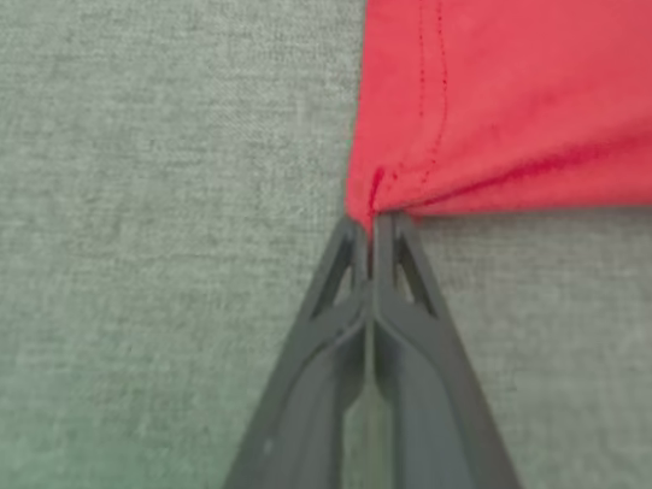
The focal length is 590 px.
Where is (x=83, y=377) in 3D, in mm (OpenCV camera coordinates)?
(-40, 22, 101)

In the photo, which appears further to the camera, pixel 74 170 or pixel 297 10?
pixel 297 10

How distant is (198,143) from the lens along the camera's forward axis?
12.2 cm

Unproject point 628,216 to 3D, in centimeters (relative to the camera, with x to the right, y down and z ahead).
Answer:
(6.3, -0.6, 11.6)

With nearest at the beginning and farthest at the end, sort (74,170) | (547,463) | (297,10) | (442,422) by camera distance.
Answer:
(442,422) < (547,463) < (74,170) < (297,10)

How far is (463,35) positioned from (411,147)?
40 mm

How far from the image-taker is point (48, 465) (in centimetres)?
9.5

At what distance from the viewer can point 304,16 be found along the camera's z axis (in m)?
0.14

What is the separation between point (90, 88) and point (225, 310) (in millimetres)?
61

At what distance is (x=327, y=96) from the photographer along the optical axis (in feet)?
0.42

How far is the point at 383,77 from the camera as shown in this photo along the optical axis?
0.13 metres

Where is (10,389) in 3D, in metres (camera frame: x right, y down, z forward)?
(-0.052, 0.024, 0.100)

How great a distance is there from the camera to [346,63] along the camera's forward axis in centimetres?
13.4

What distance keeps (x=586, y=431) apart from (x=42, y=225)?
10.5 cm

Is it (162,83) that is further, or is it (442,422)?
(162,83)

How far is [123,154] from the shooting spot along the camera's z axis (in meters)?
0.12

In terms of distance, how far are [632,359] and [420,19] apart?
9.3 centimetres

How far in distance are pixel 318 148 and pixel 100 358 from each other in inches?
2.26

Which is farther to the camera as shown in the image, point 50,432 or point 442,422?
point 50,432

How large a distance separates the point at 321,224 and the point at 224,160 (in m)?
0.03

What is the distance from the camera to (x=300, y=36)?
137 millimetres

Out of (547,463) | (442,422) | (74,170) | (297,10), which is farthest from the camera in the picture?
(297,10)

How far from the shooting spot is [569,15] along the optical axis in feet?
0.48
